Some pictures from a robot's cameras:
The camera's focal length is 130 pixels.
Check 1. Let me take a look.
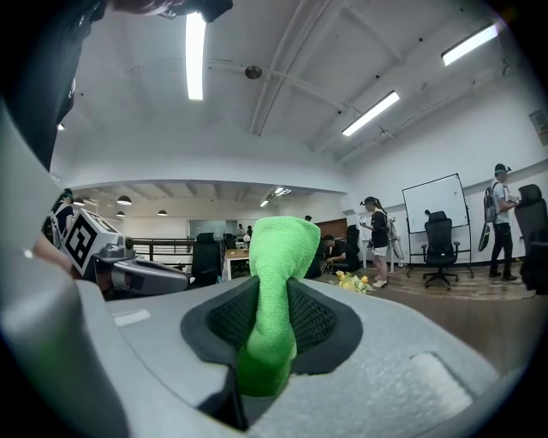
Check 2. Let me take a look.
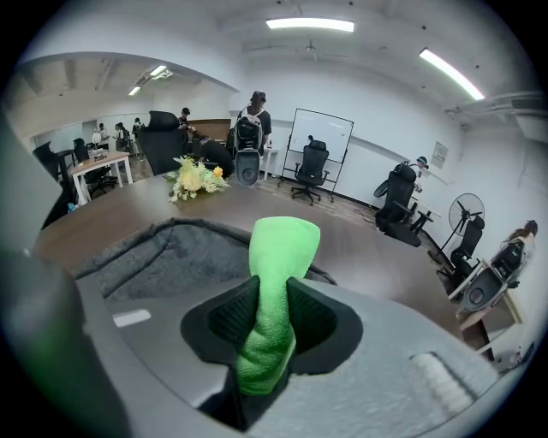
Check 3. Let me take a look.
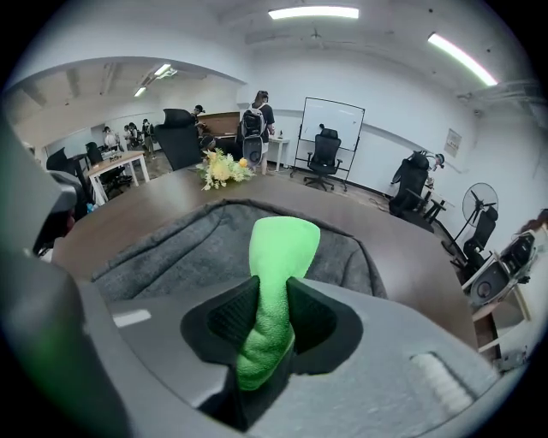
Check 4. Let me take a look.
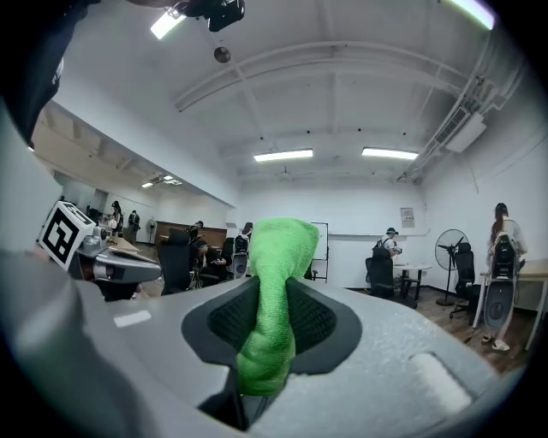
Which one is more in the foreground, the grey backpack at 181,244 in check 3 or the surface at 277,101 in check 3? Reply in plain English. The grey backpack at 181,244 in check 3 is the nearer one.
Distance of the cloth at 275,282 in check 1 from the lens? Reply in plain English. The camera is 0.10 metres from the cloth at 275,282 in check 1.
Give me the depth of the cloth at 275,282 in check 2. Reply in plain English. 0.09 metres from the camera.
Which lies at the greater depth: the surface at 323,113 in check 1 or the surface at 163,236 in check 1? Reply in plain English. I'd go with the surface at 163,236 in check 1.
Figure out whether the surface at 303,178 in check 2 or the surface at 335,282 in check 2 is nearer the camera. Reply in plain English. The surface at 335,282 in check 2 is closest.
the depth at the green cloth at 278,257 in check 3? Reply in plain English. Estimated at 0.10 metres.
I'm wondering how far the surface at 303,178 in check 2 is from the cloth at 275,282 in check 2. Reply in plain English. It comes to 2.32 metres.
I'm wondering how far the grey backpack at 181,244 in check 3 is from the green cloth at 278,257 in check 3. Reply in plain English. Somewhere around 0.15 metres.
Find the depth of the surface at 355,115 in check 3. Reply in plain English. Approximately 1.87 metres.
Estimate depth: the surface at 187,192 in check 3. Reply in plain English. Around 0.37 metres.
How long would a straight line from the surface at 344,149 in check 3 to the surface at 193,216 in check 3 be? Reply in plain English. I get 2.93 metres.
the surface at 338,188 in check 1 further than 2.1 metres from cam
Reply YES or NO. YES
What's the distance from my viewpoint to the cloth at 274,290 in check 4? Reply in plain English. Close to 0.09 metres.
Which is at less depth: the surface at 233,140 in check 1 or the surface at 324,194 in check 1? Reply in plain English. Looks like the surface at 233,140 in check 1.
